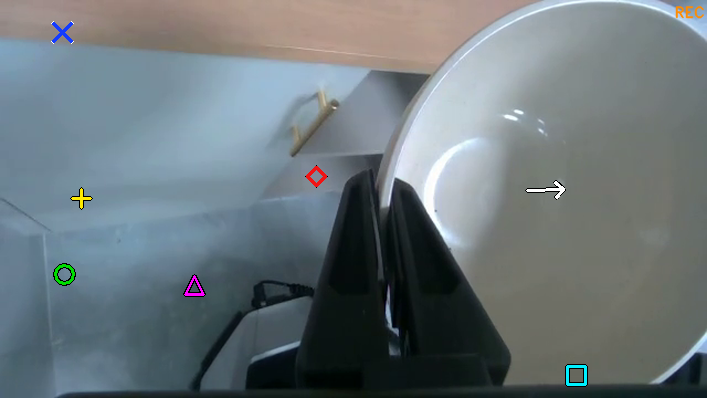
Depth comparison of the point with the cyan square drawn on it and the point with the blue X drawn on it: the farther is the point with the blue X drawn on it.
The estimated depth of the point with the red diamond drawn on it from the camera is 97.5 centimeters.
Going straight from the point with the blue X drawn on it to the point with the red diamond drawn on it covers 79.5 centimeters.
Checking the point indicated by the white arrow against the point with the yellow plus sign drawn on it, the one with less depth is the point indicated by the white arrow.
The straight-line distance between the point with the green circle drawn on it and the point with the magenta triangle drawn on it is 26.6 centimeters.
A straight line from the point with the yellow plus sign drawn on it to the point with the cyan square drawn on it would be 56.2 centimeters long.
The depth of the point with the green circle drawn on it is 76.7 centimeters.
